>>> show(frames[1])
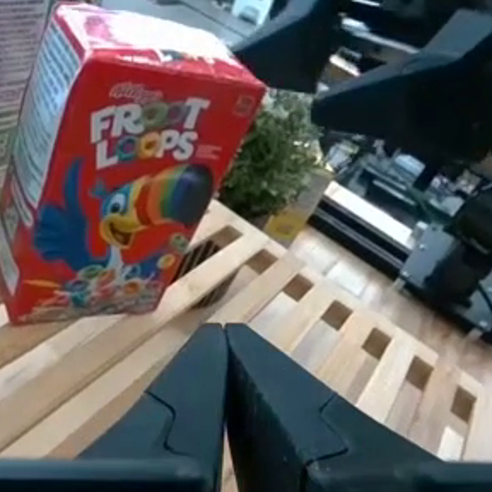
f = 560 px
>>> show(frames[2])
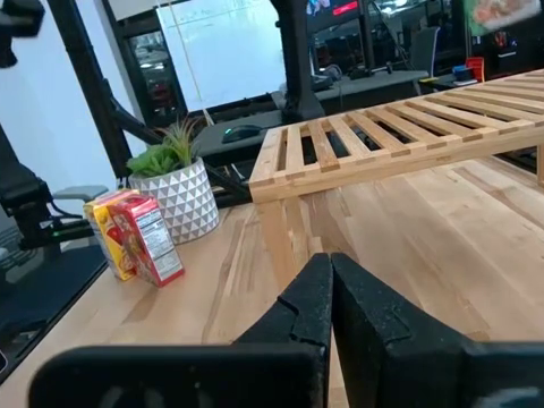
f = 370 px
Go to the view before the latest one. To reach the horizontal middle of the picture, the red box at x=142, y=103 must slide right.
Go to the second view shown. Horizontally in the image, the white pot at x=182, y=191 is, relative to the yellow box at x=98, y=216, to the right.
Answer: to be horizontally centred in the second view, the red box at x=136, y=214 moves right.
